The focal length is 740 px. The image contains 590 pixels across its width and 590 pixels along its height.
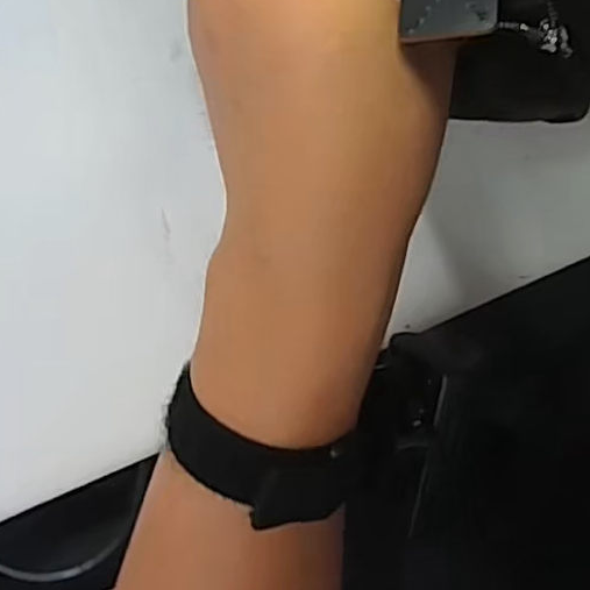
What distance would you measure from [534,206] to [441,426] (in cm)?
19.9

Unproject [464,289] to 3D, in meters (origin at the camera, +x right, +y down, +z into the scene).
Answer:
(0.079, -0.003, 0.335)

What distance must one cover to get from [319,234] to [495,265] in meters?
0.159

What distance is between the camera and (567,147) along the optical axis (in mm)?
325

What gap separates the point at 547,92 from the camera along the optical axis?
0.272 m

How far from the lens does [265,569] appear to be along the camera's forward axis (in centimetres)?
26.5

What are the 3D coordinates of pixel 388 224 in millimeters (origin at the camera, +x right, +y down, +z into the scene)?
(26, -20, 201)

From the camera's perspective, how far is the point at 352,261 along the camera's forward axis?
0.203m

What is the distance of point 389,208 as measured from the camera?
19.9 cm

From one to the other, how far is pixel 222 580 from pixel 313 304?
0.362 ft

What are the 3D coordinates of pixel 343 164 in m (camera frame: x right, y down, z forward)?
(0.013, -0.034, 0.191)

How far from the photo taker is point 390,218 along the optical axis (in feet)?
0.658

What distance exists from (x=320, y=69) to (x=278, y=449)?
10.8cm

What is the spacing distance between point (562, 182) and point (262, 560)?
205 millimetres

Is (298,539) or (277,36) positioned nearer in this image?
(277,36)

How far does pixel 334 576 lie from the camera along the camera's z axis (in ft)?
0.926

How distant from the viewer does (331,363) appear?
0.212m

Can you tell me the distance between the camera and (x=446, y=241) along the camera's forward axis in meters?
0.333

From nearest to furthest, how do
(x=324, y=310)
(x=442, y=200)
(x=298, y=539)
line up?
1. (x=324, y=310)
2. (x=298, y=539)
3. (x=442, y=200)

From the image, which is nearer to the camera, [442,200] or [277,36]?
[277,36]

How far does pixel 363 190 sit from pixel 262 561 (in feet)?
0.465

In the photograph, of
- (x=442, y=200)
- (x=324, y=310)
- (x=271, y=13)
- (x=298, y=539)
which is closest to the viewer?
(x=271, y=13)

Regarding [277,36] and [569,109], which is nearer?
[277,36]
